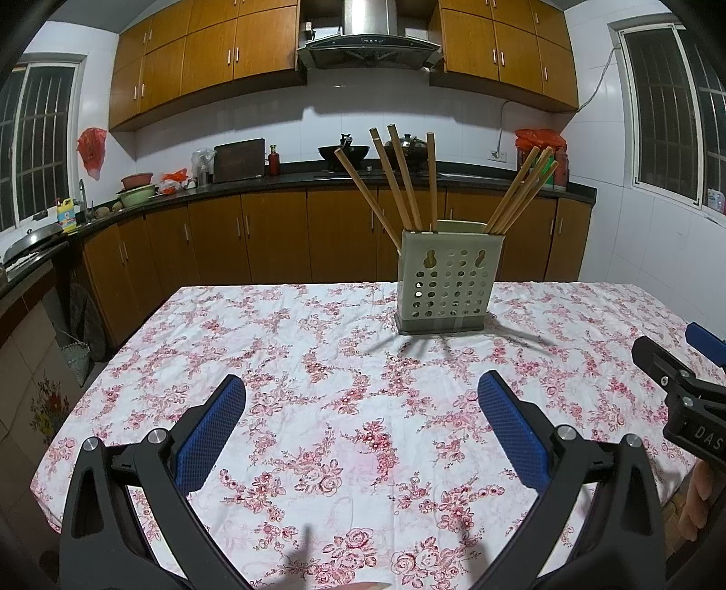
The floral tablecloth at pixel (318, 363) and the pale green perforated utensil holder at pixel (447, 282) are 19.0 centimeters apart.
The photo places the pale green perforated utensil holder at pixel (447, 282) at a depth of 34.5 centimeters.
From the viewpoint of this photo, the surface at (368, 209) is 146.3 centimeters away.
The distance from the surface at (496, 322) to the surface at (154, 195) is 244.5 centimeters.
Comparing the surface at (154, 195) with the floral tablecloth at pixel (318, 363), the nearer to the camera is the floral tablecloth at pixel (318, 363).
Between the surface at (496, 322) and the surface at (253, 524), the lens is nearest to the surface at (253, 524).
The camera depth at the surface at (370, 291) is 49.2 centimeters.
